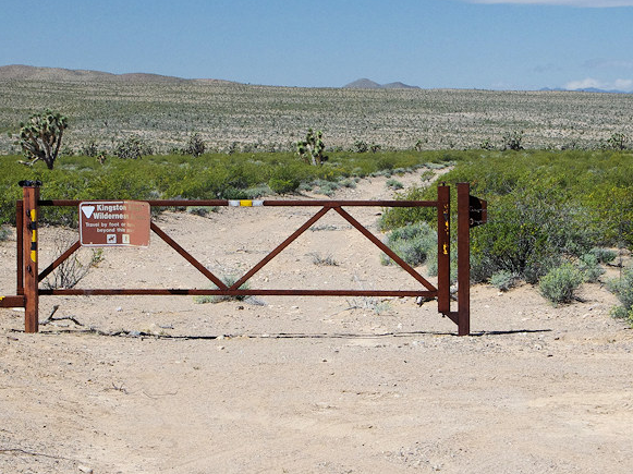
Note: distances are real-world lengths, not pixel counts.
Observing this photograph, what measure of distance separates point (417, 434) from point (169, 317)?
5.60m

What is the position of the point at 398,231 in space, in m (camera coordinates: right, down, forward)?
(1.59, -0.11, 18.37)

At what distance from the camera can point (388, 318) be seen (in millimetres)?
11735

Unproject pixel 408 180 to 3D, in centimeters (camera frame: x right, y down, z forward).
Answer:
(401, -251, 4117)

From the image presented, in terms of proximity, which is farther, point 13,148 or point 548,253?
point 13,148

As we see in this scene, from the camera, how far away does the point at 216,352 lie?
380 inches

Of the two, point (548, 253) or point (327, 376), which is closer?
point (327, 376)

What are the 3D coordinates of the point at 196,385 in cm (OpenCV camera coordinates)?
(-106, 131, 825)

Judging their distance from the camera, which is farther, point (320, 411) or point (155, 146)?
point (155, 146)

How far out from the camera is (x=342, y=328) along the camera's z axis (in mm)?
11274

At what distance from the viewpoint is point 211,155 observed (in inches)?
2157

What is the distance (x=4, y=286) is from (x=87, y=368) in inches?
211

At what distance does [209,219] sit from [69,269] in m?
11.4

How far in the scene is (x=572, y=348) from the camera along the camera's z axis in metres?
9.67

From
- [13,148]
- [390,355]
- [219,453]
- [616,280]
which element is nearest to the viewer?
[219,453]

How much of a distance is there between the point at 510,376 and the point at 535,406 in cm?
110

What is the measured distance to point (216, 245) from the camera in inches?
770

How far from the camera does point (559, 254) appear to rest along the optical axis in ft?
46.8

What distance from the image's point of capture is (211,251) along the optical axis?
61.3ft

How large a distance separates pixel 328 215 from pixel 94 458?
19089 millimetres

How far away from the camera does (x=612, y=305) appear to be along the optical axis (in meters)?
12.0

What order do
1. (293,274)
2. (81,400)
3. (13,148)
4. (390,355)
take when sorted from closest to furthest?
(81,400), (390,355), (293,274), (13,148)

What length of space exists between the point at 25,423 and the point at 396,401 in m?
2.90
